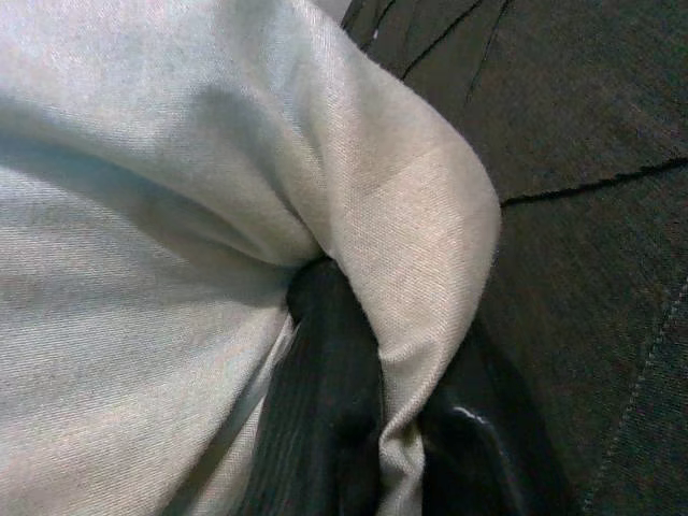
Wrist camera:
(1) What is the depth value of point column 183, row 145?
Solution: I'd estimate 2.8 in.
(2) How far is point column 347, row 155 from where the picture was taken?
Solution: Point column 347, row 155 sits about 2.7 in away.
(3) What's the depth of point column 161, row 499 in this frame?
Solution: Looks like 2.7 in.
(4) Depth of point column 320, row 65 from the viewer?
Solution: Depth: 2.8 in.
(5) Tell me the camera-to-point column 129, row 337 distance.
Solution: Looks like 3.1 in.
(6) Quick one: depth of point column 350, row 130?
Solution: About 2.8 in from the camera.
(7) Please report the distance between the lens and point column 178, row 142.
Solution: About 2.8 in from the camera.
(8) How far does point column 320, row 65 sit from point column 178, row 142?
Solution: Estimated: 1.0 in.
